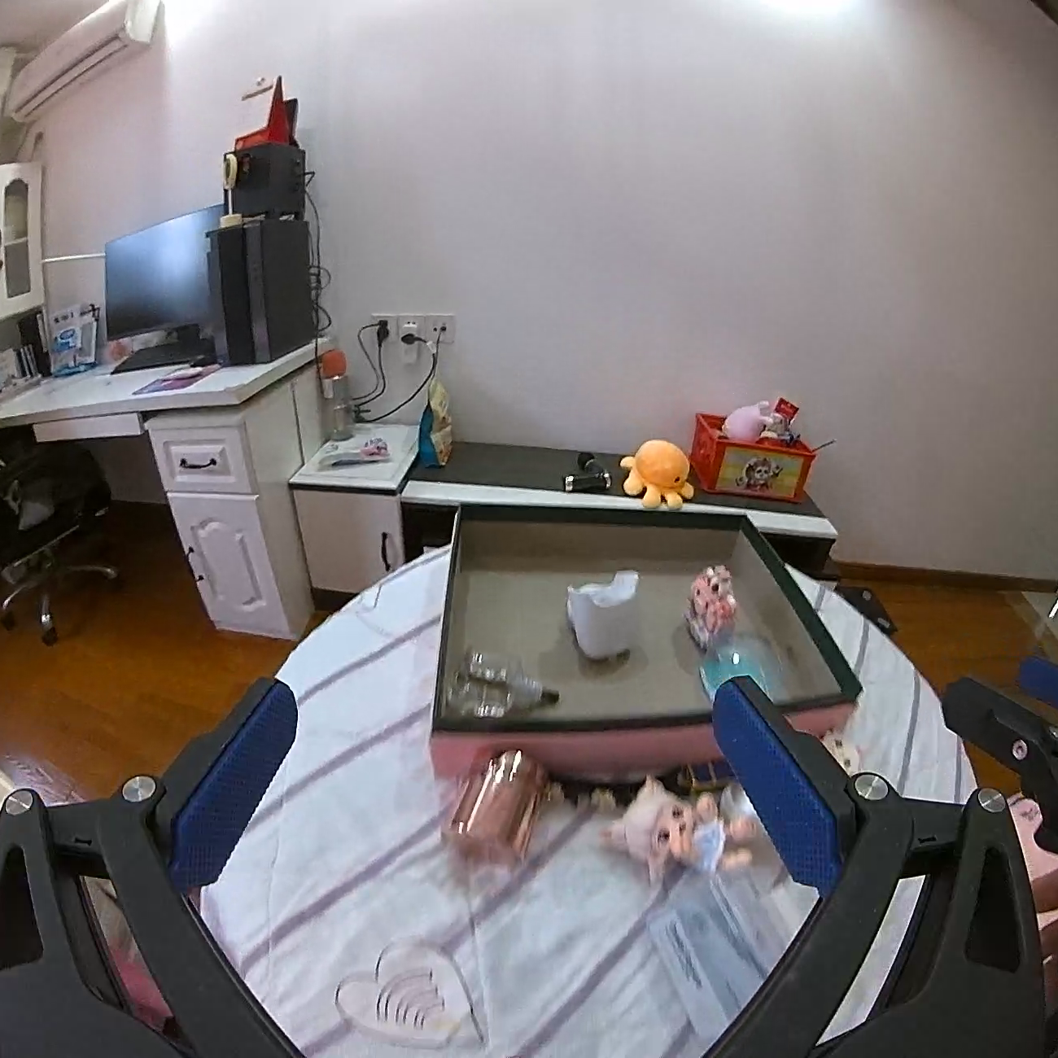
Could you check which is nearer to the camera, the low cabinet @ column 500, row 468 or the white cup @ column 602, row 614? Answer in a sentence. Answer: The nearer to the camera, of the low cabinet @ column 500, row 468 and the white cup @ column 602, row 614, is the white cup.
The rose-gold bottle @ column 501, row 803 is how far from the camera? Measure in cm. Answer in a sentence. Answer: The rose-gold bottle @ column 501, row 803 sits 22.8cm from the camera.
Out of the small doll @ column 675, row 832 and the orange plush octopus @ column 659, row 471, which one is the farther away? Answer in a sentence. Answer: Comparing the orange plush octopus @ column 659, row 471 and the small doll @ column 675, row 832, the more distant object is the orange plush octopus.
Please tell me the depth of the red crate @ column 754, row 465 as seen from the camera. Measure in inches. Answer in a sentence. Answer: The camera is separated from the red crate @ column 754, row 465 by 48.9in.
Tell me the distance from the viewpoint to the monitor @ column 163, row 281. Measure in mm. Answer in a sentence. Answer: Looking through the camera, the monitor @ column 163, row 281 is about 1127mm away.
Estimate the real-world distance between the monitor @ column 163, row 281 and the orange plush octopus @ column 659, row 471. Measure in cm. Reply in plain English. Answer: Straight-line distance, the monitor @ column 163, row 281 to the orange plush octopus @ column 659, row 471: 155.3cm.
